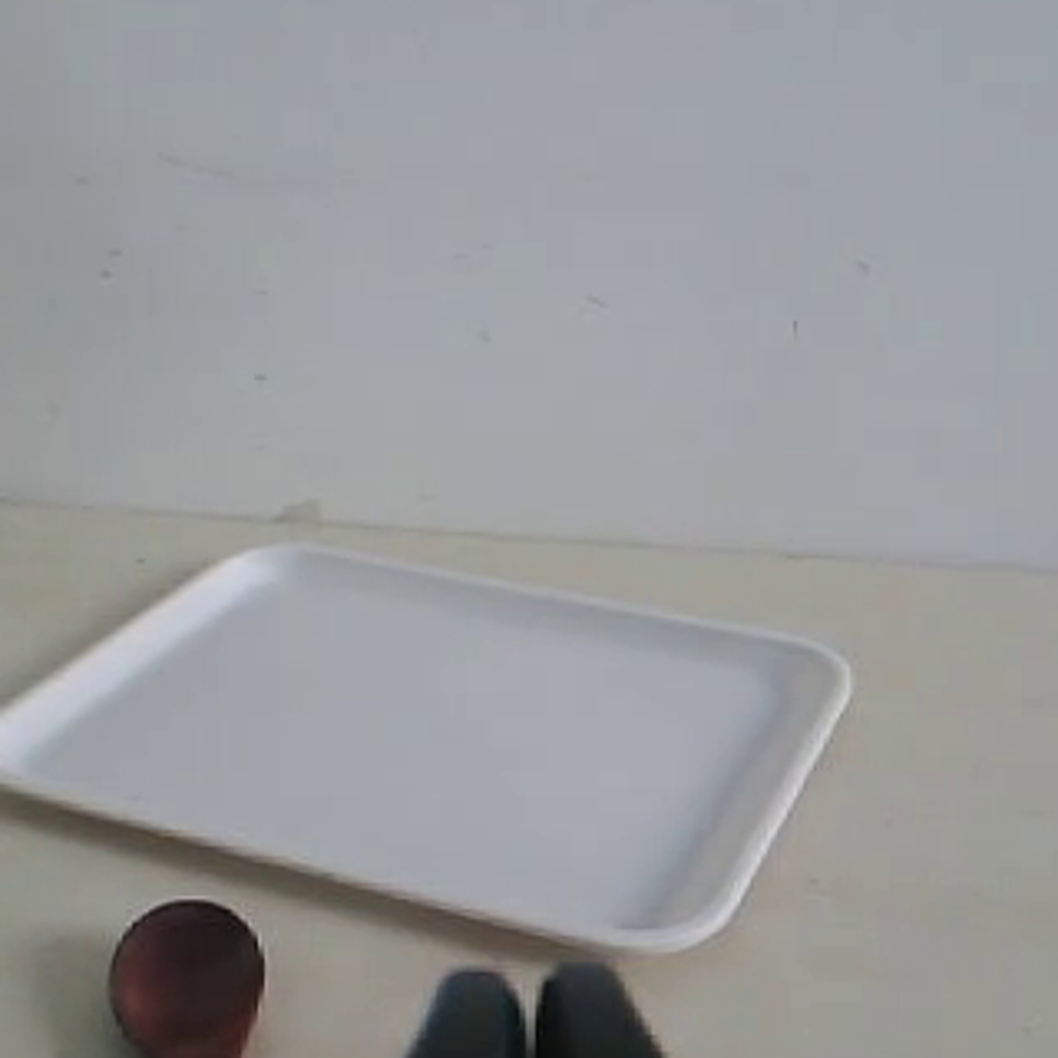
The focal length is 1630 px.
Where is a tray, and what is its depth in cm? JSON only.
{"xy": [550, 765], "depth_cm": 53.4}
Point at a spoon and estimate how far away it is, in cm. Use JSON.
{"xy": [190, 967], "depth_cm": 43.0}
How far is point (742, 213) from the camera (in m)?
0.615
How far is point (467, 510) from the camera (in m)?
0.700
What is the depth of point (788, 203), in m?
0.610
